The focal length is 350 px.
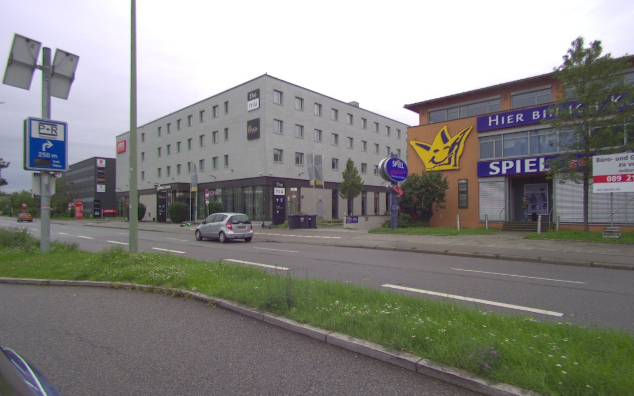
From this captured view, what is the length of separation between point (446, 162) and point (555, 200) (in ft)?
24.2

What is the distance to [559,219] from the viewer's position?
19959mm

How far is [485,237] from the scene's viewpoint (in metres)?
16.7

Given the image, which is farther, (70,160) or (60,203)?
(60,203)

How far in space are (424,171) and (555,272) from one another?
64.2ft

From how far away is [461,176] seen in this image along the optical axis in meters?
25.9

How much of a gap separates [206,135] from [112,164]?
40.8 m

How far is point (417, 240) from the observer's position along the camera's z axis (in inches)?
651

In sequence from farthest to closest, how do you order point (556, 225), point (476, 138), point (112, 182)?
point (112, 182)
point (476, 138)
point (556, 225)

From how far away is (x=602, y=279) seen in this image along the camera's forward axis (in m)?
8.00

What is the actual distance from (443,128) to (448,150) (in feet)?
5.54

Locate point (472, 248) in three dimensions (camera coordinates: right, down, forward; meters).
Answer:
(5.90, 1.85, 13.42)

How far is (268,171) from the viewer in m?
37.0

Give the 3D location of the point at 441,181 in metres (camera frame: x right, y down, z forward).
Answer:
(8.57, -1.09, 24.34)

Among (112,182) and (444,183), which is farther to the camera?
(112,182)

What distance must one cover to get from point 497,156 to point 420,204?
6.24 m

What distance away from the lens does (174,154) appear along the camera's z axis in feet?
166

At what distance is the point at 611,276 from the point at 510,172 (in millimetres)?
16598

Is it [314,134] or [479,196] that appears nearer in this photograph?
[479,196]

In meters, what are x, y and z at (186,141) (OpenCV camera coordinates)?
(-18.08, -7.55, 48.66)

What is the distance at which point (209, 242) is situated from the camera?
18729 mm

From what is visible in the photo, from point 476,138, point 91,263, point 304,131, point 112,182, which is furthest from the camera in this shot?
point 112,182

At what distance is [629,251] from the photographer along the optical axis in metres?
11.6
